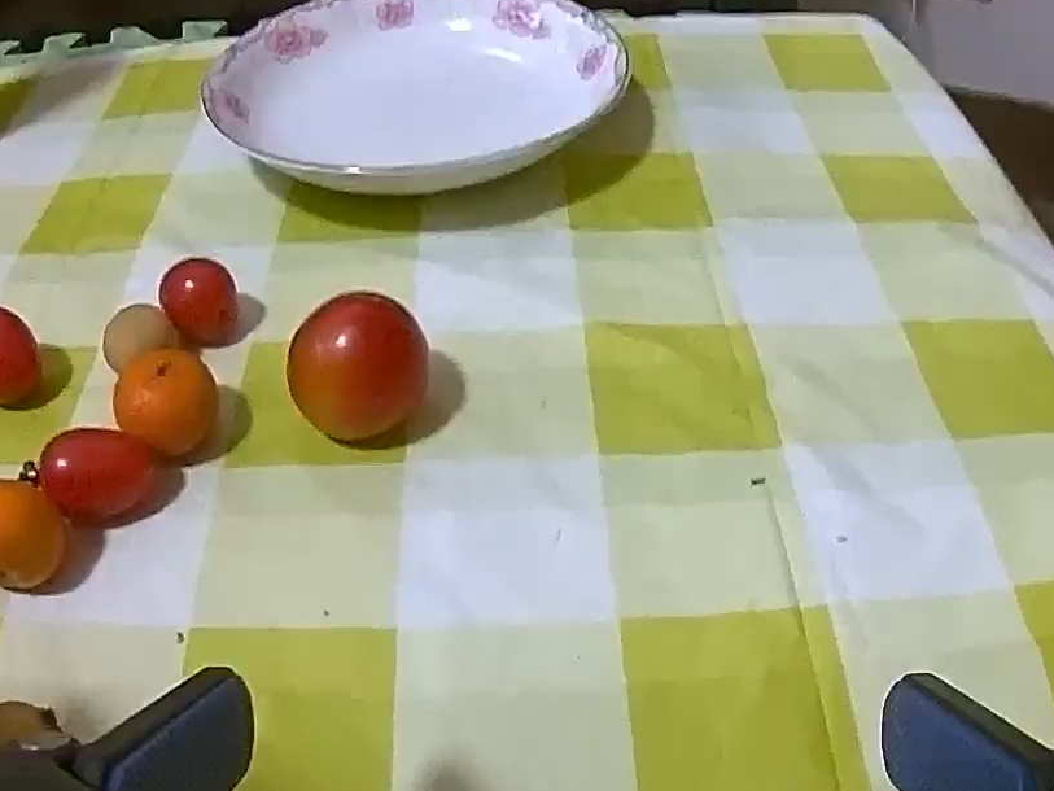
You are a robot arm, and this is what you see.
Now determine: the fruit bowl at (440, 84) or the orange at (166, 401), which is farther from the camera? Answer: The fruit bowl sits farther back.
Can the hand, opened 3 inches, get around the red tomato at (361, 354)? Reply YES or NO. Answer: YES
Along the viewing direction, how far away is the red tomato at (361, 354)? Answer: It's about 10.3 inches away.
